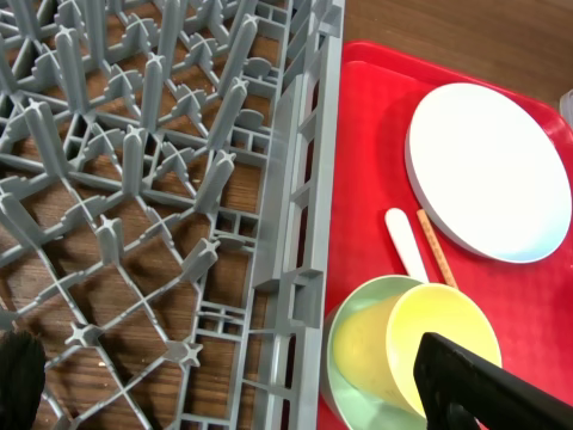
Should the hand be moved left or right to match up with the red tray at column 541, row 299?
right
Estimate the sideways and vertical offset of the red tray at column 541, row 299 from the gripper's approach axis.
289 mm right; 154 mm down
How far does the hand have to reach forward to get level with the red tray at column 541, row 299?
roughly 216 mm
